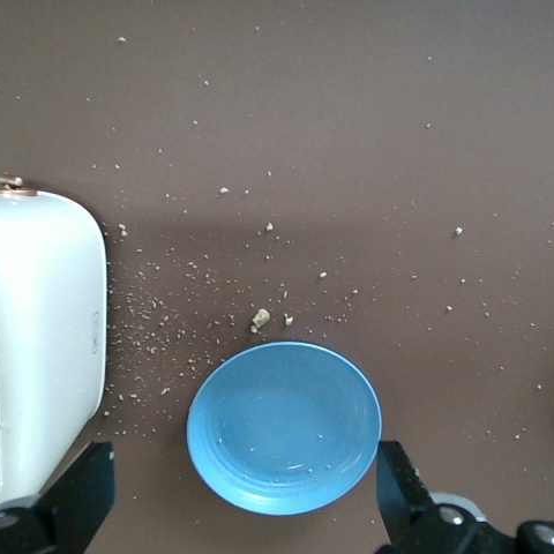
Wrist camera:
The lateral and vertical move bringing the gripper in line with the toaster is fifteen centimetres left and six centimetres up.
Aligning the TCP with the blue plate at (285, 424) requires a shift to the right.
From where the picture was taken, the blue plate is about forty-seven centimetres away.
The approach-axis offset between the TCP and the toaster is ten centimetres.
